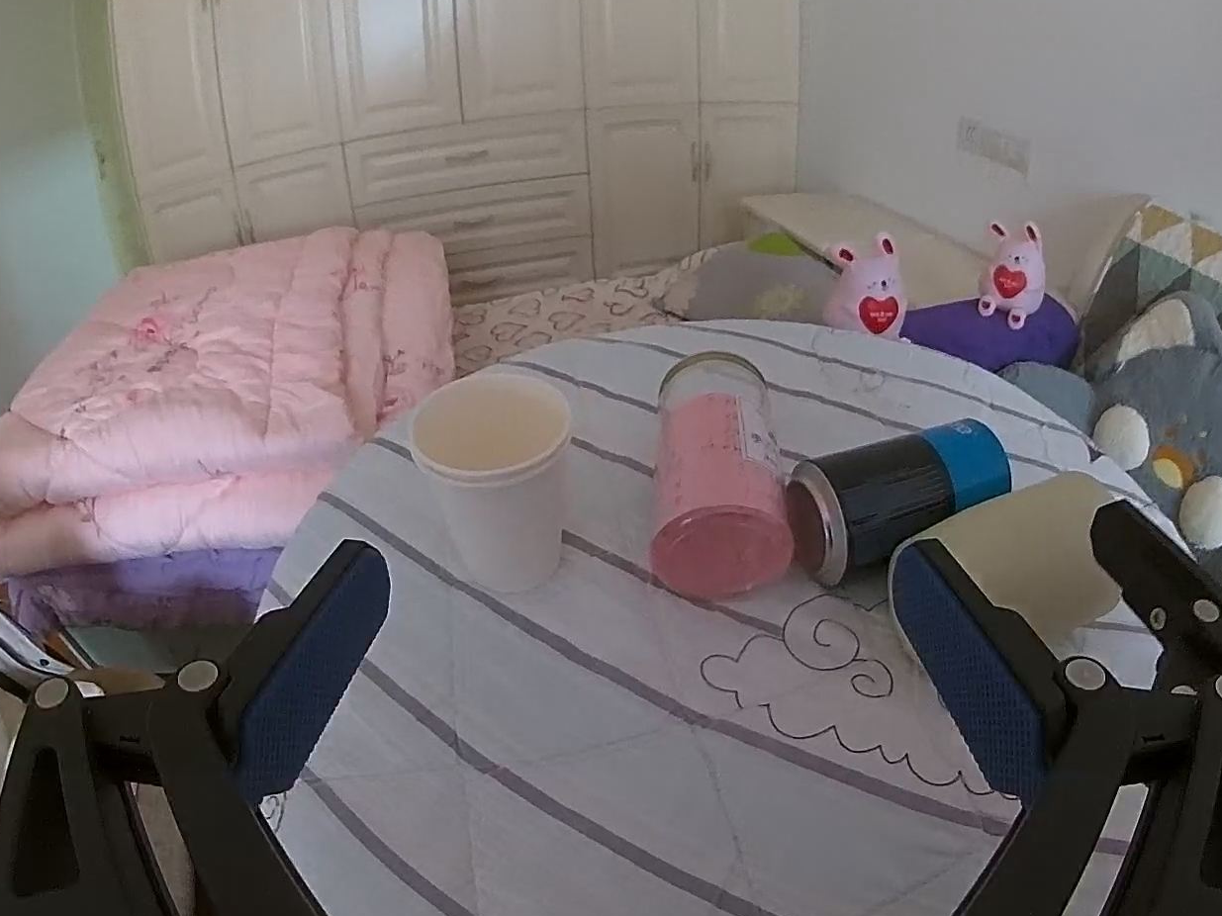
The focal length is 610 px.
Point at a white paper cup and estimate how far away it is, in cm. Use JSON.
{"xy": [488, 438], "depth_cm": 25.8}
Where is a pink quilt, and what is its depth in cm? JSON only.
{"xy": [218, 385], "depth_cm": 76.3}
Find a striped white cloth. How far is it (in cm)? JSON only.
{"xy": [592, 787], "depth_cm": 19.5}
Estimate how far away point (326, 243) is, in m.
1.306
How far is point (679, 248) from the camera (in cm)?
217.0
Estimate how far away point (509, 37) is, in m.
1.671
